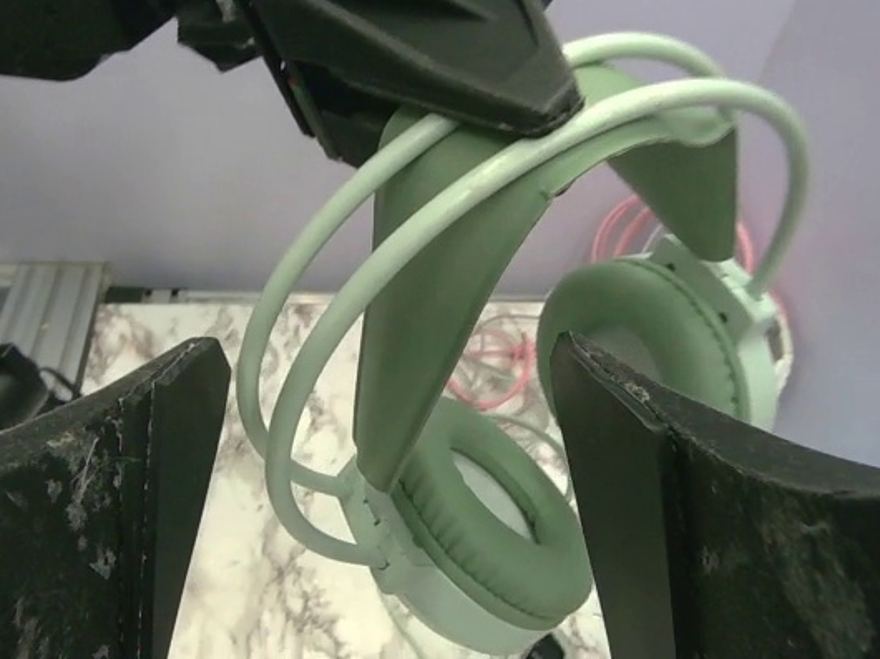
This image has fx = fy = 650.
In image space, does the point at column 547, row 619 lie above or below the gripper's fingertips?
Below.
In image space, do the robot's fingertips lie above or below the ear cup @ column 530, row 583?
Above.
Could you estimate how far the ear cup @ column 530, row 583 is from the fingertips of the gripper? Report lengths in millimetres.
128 millimeters.
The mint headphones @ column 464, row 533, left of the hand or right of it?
Right.
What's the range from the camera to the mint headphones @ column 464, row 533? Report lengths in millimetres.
228 millimeters.
